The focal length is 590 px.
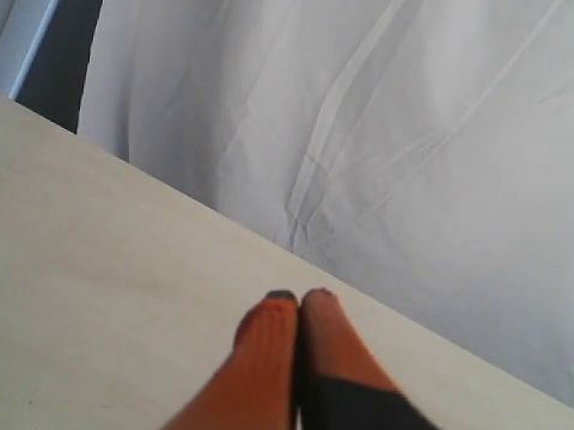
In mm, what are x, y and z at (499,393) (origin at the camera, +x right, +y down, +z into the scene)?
(242, 203, 688)

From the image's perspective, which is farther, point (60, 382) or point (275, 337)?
point (60, 382)

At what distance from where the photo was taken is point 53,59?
1010 mm

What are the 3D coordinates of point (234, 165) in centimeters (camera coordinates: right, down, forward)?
(-6.9, -6.6, 78.3)

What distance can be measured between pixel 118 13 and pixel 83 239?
376 mm

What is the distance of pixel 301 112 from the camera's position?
0.753 metres

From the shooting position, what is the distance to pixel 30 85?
1032 mm

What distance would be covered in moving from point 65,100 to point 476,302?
0.756 m

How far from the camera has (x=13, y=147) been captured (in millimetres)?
564

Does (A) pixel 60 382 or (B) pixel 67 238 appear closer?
(A) pixel 60 382

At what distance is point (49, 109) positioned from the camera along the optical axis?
1042mm

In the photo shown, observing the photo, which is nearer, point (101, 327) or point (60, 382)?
point (60, 382)

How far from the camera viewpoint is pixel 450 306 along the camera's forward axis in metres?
0.838

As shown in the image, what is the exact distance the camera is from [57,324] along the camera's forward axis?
15.80 inches

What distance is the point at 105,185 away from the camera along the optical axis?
596 millimetres

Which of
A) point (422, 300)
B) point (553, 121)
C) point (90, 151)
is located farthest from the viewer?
point (422, 300)

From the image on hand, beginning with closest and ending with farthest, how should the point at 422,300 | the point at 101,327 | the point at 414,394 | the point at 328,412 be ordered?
the point at 328,412, the point at 101,327, the point at 414,394, the point at 422,300

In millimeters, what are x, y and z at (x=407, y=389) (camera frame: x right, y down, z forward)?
(115, 167, 578)

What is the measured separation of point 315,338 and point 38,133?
0.590 m

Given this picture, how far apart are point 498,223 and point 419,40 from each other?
268 millimetres

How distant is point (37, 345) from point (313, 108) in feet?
1.544

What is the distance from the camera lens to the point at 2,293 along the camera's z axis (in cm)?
39.8

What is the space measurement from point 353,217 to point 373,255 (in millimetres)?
62
